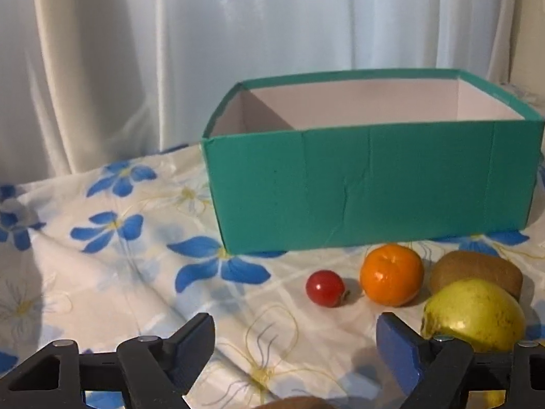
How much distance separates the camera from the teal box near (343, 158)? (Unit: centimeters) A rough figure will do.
28cm, roughly.
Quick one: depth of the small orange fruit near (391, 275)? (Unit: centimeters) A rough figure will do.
25cm, roughly.
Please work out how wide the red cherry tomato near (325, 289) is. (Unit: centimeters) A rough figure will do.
About 3cm.
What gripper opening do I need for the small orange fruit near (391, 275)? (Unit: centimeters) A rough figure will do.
Just about 4cm.
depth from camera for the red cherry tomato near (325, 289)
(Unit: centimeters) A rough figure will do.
Roughly 27cm from the viewpoint.
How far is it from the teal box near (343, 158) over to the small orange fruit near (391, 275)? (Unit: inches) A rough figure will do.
Roughly 4in in a straight line.
